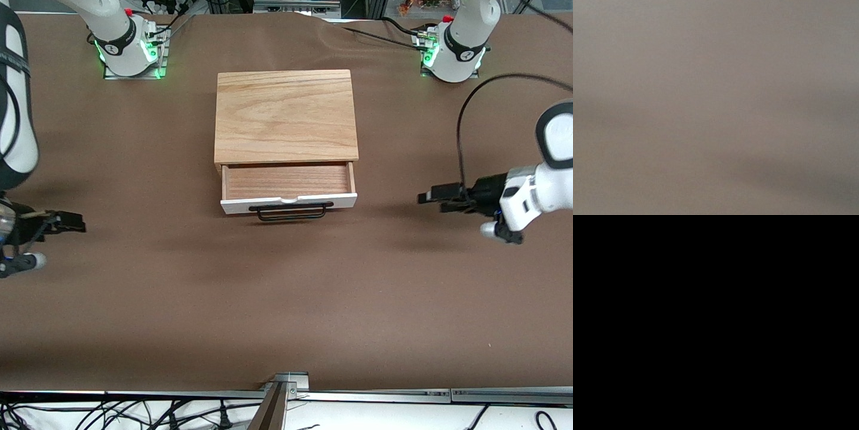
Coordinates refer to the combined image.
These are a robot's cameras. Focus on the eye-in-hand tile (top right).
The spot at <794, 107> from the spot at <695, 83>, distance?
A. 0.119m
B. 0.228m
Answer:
A
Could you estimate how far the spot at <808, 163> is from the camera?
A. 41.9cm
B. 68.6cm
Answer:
A
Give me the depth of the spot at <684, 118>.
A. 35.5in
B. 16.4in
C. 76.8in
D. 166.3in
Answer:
B
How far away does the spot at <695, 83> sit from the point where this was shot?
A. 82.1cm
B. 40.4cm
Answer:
B
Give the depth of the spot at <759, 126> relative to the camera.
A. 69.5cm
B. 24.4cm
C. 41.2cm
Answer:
C
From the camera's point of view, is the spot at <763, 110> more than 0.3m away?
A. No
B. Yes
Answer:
B
